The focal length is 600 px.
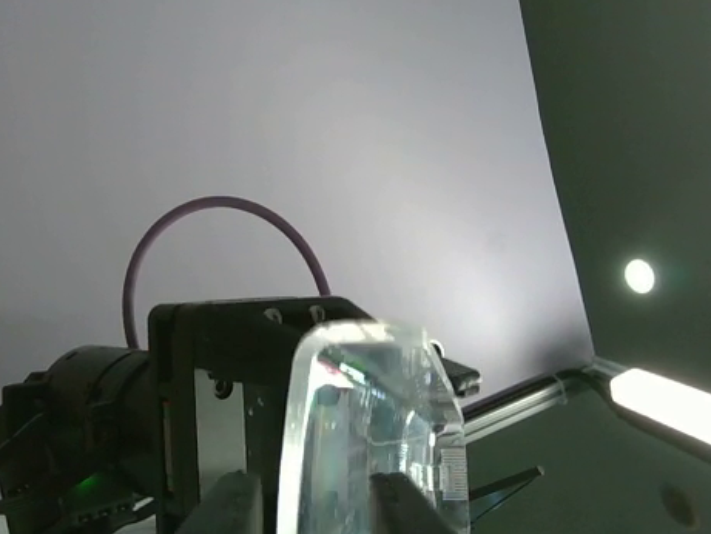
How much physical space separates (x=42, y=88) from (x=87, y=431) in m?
0.541

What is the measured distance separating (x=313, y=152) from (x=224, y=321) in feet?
2.000

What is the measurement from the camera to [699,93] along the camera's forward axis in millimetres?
661

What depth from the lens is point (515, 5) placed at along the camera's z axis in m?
0.847

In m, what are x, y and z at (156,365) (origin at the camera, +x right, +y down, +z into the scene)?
(-0.065, 0.032, 0.192)

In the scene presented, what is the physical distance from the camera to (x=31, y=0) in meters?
0.629

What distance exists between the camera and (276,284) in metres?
0.770

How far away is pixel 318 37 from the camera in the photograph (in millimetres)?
750

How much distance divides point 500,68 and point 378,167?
0.736 ft

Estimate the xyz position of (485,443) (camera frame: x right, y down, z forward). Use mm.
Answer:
(185, 255, 876)

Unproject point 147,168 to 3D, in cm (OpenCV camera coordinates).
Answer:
(-24.5, -11.5, 69.4)

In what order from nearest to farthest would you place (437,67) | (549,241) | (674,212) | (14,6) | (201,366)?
(201,366) → (14,6) → (674,212) → (437,67) → (549,241)

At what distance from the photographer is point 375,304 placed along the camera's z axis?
0.823m

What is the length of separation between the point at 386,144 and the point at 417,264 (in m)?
0.168

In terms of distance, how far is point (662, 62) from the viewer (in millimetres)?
692

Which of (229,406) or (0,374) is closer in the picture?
(229,406)

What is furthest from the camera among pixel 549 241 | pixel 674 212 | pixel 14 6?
pixel 549 241

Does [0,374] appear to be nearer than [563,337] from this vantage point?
Yes

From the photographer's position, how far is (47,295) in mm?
670

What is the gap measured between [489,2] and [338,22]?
0.719ft

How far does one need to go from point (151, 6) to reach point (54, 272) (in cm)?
32.3

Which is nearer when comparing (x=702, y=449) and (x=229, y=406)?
(x=229, y=406)

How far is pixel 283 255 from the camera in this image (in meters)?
0.768
